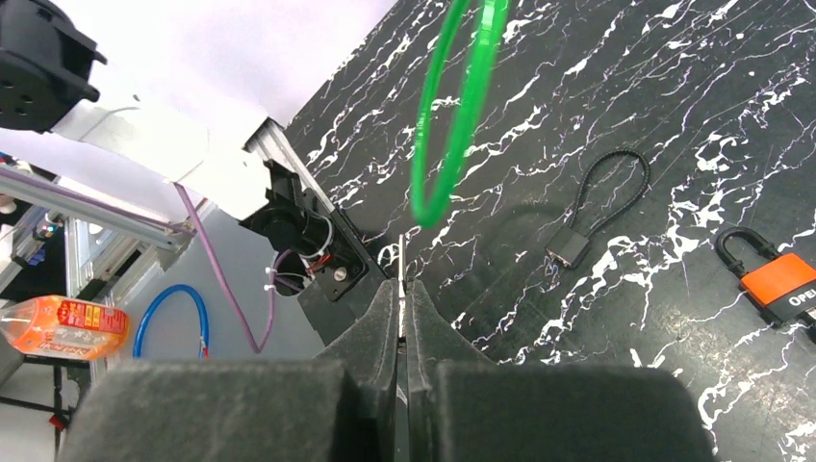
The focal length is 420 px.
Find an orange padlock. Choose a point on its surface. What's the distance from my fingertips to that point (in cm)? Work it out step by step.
Where the fingertips would meet: pixel (386, 284), depth ≈ 14.9 cm
Orange padlock: pixel (780, 284), depth ≈ 31.7 cm
Forward = object depth - fingertip depth = 31.7 - 14.9 = 16.8 cm
Right of the fingertips ≈ 29.3 cm
Down from the fingertips ≈ 2.0 cm
Straight-line distance = √(forward² + right² + down²) = √(16.8² + 29.3² + 2.0²) = 33.8 cm
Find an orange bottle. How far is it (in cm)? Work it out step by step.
Location: (55, 326)
Edge pixels: (60, 358), (66, 298)
Size in the image = √((66 - 60)² + (358 - 298)²) = 60 px
Real size ≈ 10.3 cm
Distance from the camera = focal length · real size / size in the image = 420 · 10.3 / 60 = 72.1 cm
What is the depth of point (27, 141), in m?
0.607
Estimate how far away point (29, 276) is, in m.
1.124
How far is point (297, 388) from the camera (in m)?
0.032
